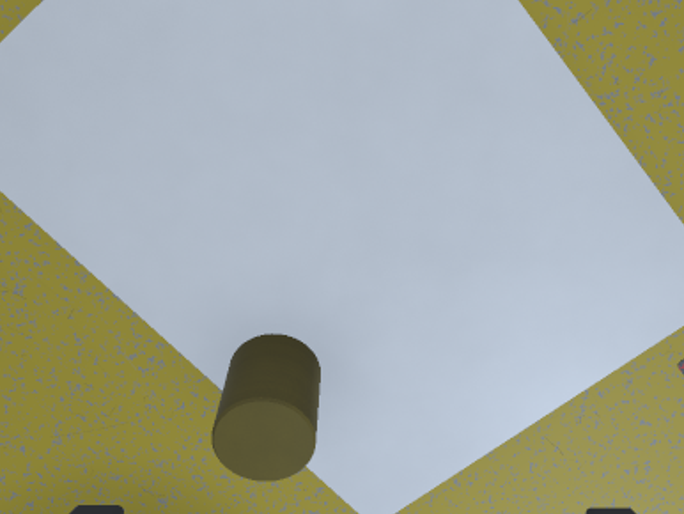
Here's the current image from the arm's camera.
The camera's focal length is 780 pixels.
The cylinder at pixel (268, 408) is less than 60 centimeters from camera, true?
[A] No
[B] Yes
B
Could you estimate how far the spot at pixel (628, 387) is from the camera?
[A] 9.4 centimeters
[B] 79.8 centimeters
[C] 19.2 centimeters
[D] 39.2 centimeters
D
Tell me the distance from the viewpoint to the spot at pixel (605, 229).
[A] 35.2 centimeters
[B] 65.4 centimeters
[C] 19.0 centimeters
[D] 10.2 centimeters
A
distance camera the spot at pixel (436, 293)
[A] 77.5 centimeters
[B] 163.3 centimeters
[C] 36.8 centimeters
C
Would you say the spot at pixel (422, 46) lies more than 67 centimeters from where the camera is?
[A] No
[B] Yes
A
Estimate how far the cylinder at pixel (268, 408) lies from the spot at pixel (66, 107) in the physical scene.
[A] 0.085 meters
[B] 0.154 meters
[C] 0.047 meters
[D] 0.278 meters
B
